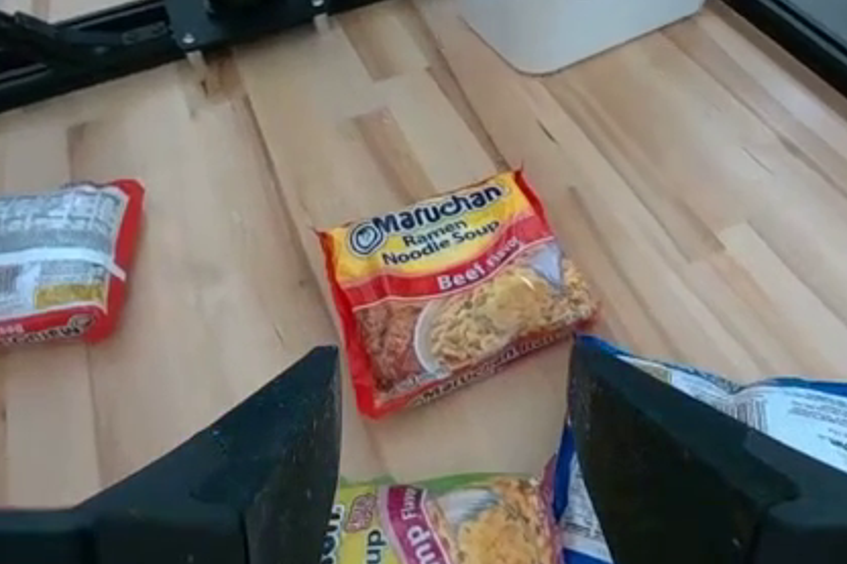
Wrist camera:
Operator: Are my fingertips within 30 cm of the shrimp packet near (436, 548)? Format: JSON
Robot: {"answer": true}
